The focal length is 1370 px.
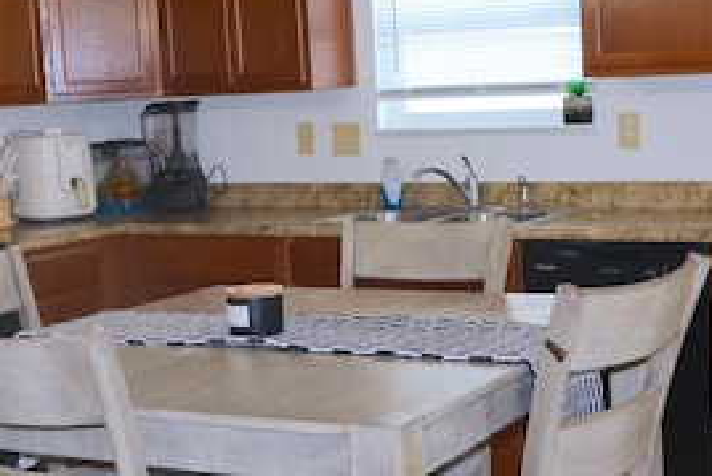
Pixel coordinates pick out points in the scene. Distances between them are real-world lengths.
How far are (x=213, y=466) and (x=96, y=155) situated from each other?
3.41 m

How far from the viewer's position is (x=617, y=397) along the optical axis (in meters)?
2.72

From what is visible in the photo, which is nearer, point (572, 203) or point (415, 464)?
point (415, 464)

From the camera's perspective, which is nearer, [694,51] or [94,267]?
[694,51]

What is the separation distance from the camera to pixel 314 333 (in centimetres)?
264

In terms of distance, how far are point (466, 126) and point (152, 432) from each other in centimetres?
294

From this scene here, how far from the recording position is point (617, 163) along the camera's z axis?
4.54 metres

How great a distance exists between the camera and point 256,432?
2.02 m

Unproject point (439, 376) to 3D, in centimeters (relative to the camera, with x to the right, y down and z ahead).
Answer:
(14, 23, 223)

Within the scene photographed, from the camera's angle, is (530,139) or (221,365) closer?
(221,365)

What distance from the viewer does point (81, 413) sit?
1.93 meters

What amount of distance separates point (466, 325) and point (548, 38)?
2260mm

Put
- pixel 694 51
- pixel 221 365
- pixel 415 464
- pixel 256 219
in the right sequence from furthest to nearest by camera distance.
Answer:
pixel 256 219
pixel 694 51
pixel 221 365
pixel 415 464

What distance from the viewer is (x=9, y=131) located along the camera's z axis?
17.0ft

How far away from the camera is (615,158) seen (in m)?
4.54

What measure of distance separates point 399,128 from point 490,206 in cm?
50

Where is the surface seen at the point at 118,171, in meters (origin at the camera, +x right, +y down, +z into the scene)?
(-0.90, -0.25, 5.26)

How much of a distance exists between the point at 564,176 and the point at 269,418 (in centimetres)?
281

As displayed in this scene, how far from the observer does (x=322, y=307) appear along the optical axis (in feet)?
9.67

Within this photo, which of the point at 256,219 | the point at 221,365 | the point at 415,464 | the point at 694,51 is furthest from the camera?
the point at 256,219

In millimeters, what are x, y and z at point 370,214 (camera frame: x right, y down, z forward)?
(53, -84, 4868)

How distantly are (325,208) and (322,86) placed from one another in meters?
0.52

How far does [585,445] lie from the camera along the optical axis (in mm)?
2116
